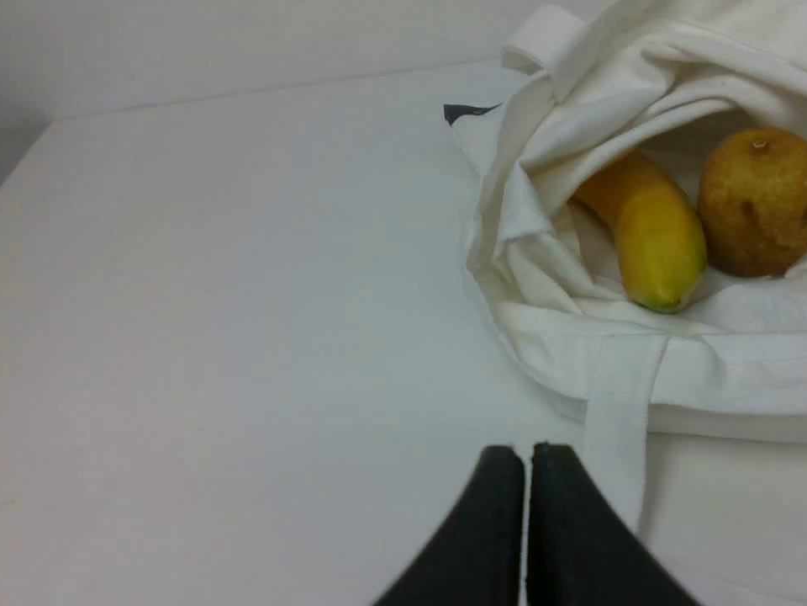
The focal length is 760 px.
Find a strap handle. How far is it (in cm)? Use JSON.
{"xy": [620, 412], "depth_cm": 27.5}
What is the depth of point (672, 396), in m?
0.266
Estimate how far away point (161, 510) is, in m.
0.322
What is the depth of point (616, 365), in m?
0.277
